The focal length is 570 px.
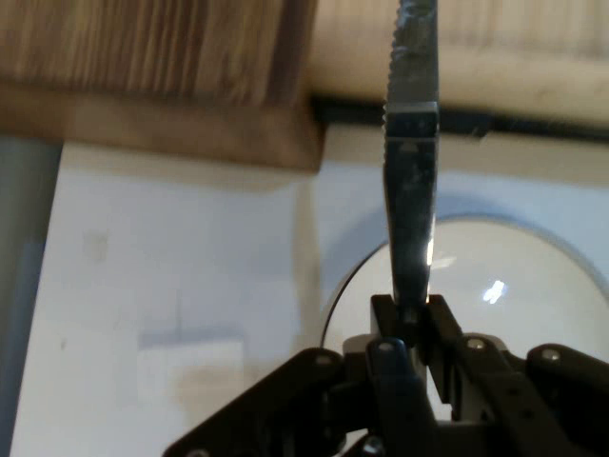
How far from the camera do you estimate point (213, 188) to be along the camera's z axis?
1.321 ft

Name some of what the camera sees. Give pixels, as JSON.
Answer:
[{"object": "serrated blade", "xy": [410, 115]}]

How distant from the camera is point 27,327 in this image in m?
0.409

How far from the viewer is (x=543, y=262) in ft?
1.198

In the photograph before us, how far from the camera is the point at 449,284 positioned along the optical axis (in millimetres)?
370

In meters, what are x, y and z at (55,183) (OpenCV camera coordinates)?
(-0.181, -0.032, 0.422)

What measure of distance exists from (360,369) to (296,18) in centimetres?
18.7

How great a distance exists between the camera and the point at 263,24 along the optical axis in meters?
0.272

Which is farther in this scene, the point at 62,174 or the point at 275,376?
the point at 62,174

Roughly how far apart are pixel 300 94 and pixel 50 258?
0.237 metres

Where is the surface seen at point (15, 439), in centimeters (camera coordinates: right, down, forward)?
(-19.7, 14.4, 39.4)

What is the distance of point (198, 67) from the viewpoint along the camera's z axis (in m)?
0.275

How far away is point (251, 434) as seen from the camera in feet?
0.352

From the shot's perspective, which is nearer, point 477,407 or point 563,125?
point 477,407

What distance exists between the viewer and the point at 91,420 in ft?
1.280

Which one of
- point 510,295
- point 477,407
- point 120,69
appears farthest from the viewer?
point 510,295

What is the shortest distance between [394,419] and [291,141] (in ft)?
0.773

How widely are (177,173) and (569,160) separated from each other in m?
0.263
